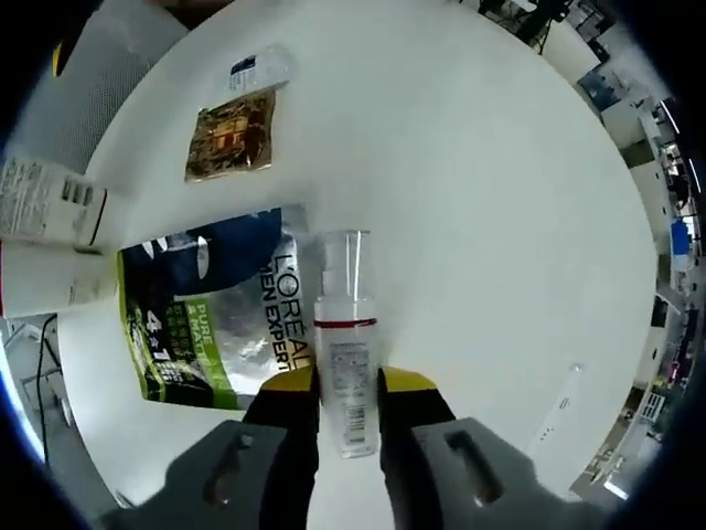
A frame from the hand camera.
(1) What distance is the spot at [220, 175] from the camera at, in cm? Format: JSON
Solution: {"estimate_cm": 12.0}
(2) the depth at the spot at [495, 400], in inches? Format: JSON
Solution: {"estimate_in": 5.1}
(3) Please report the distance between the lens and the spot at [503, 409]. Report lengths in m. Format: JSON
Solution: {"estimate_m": 0.129}
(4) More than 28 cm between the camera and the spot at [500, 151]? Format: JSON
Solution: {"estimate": false}
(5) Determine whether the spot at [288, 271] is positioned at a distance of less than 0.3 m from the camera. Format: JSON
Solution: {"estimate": true}
